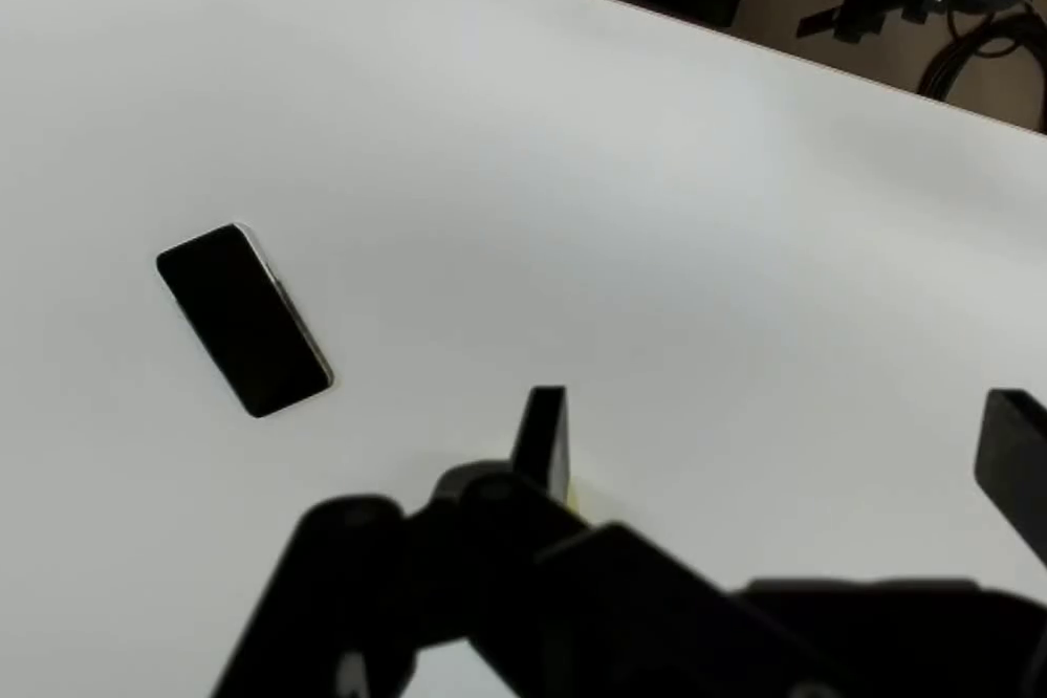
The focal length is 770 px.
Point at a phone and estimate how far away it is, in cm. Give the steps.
Location: (226, 290)
Edge pixels: (195, 238), (293, 402)
Span in pixels = sqrt((293 - 195)**2 + (402 - 238)**2) = 191 px
True span ~ 14.6 cm
Distance from the camera = focal length * true span / span in pixels = 770 * 14.6 / 191 = 58.9 cm
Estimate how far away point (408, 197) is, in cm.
59.6
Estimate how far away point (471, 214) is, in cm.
60.6
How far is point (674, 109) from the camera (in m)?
0.607
